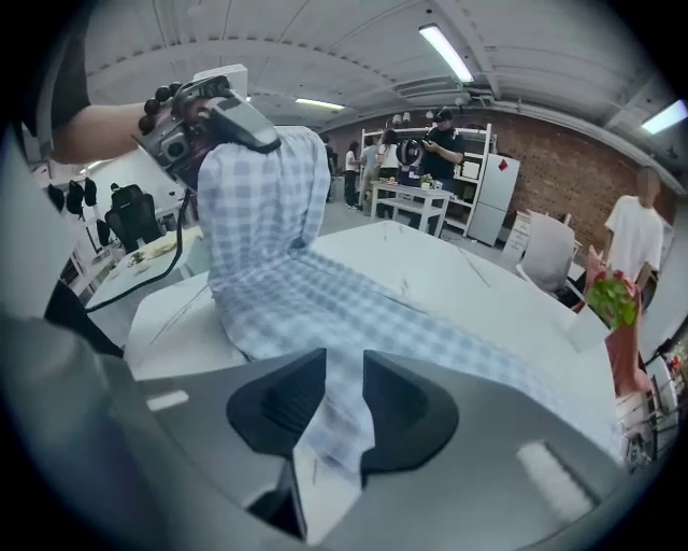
| the spot at pixel (445,193) distance from lens | 153.9 cm |
| the refrigerator at (489,199) distance to camera | 206.0 cm |
| distance from camera to the spot at pixel (354,193) | 373.0 cm |
| point-to-point distance the spot at pixel (318,241)–the refrigerator at (489,199) | 315.5 cm |
